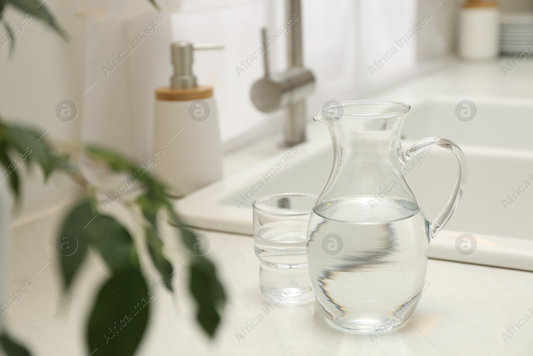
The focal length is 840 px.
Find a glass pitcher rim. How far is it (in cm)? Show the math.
Location: (364, 115)
Endpoints: (313, 118), (410, 106)
Apparent span = sqrt((410 - 313)**2 + (118 - 106)**2) = 98 px
Actual span ~ 9.0 cm
Distance = focal length * actual span / apparent span = 840 * 9.0 / 98 = 77.1 cm
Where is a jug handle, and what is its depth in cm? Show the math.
Location: (458, 181)
Endpoints: (433, 137), (449, 219)
Apparent span = sqrt((449 - 433)**2 + (219 - 137)**2) = 84 px
Actual span ~ 7.8 cm
Distance = focal length * actual span / apparent span = 840 * 7.8 / 84 = 78.0 cm
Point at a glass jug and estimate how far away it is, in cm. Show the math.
Location: (372, 220)
Endpoints: (366, 330), (379, 101)
Apparent span = sqrt((379 - 366)**2 + (330 - 101)**2) = 229 px
Actual span ~ 20.3 cm
Distance = focal length * actual span / apparent span = 840 * 20.3 / 229 = 74.5 cm
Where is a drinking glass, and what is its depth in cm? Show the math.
Location: (283, 246)
Endpoints: (281, 194), (285, 303)
Apparent span = sqrt((285 - 281)**2 + (303 - 194)**2) = 109 px
Actual span ~ 10.8 cm
Distance = focal length * actual span / apparent span = 840 * 10.8 / 109 = 83.2 cm
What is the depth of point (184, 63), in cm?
114.8
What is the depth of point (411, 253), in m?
0.728
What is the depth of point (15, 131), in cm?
42.8
